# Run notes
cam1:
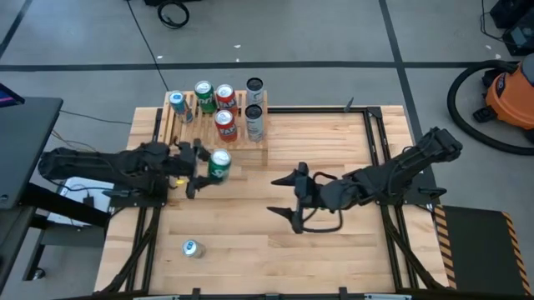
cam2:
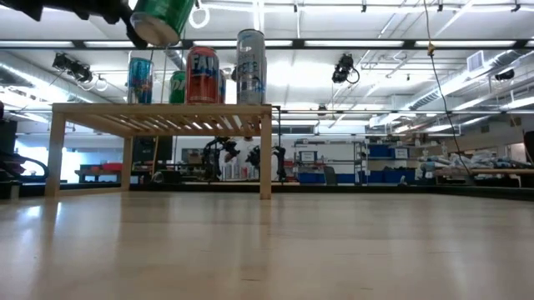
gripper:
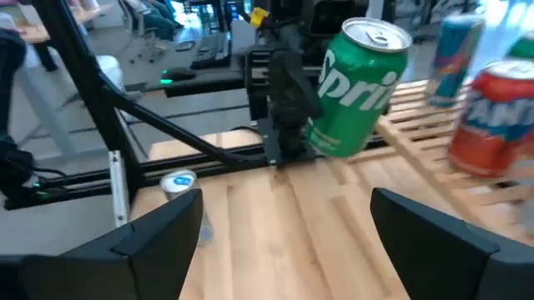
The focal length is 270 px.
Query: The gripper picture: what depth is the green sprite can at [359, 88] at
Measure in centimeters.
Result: 21.8 cm
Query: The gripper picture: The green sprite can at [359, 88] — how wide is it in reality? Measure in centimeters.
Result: 6.2 cm
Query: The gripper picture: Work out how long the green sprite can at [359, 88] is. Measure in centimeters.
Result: 13.1 cm
